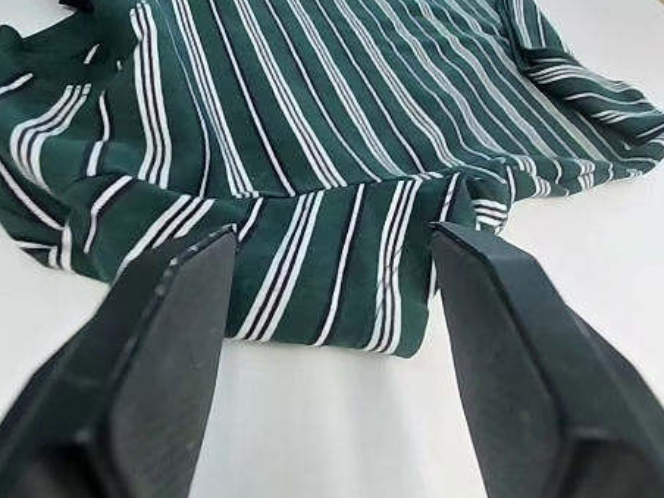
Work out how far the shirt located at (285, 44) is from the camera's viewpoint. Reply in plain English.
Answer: That's 9.9 inches.
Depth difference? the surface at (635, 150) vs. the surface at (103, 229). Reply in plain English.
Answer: Estimated 5.8 inches.
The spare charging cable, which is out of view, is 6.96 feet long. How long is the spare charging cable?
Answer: 6.96 feet
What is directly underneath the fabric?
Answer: A white surface
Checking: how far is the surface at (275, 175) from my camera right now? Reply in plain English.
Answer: Approximately 7.2 inches.
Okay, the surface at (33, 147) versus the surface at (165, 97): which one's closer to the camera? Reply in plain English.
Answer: The surface at (33, 147) is nearer.
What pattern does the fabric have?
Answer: White and black stripes on dark green
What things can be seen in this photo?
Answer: A dark green garment or cloth with stripes, a white surface and two dark gripper fingers.
